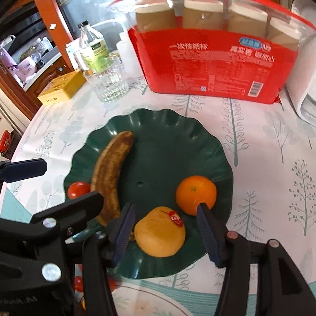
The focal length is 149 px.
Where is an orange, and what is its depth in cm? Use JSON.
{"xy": [195, 192], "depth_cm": 15.2}
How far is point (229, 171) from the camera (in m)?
0.169
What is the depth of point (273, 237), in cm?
14.8
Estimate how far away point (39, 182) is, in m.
0.236
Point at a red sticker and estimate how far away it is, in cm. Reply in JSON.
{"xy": [176, 218], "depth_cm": 14.1}
